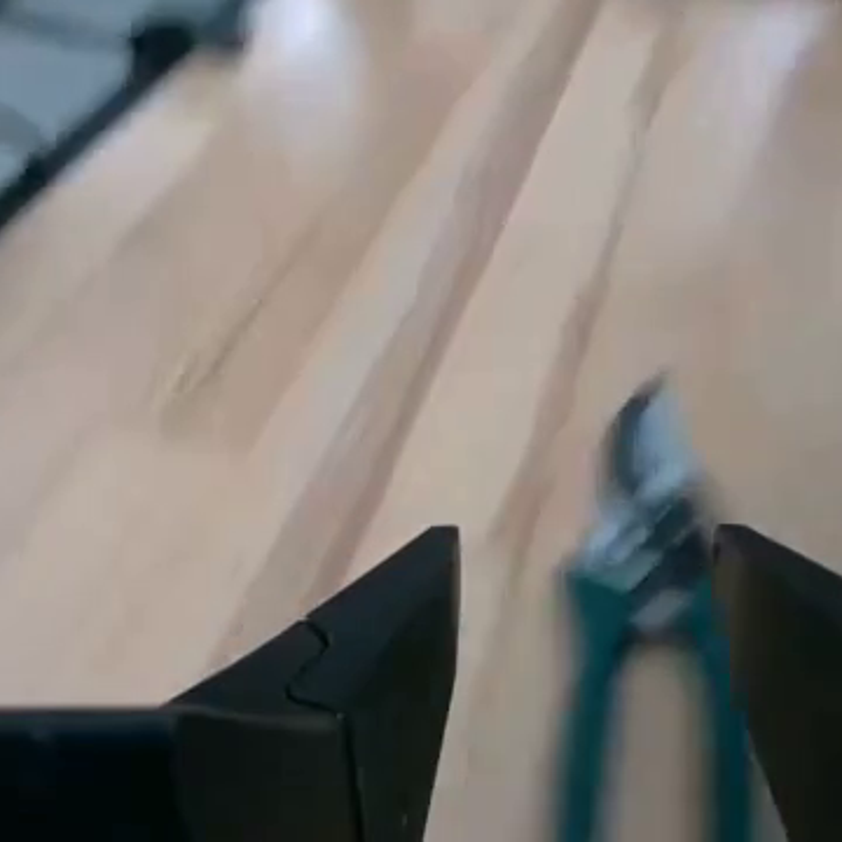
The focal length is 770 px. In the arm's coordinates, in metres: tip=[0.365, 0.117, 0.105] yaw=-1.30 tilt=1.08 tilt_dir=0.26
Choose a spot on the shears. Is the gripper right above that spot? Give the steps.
Shears: pixel (658, 583)
Where the gripper would land: (543, 779)
Offset right in the picture ≈ 0.032 m
Offset up in the picture ≈ 0.049 m
Picture right, in the arm's axes = (cos(yaw), sin(yaw)) = (cos(-1.30), sin(-1.30)) = (0.267, -0.964)
Picture up, in the arm's axes = (-sin(yaw), cos(yaw)) = (0.964, 0.267)
Move = offset right × picture right + offset up × picture up = 0.032 × (0.267, -0.964) + 0.049 × (0.964, 0.267) = (0.056, -0.018) m
New position = tip + move = (0.365, 0.117) + (0.056, -0.018) = (0.421, 0.099) m
Length of the move = √(0.056² + (-0.018)²) = 0.059 m
Lined up (within 0.02 m)? 0.059 ≥ 0.02, so no
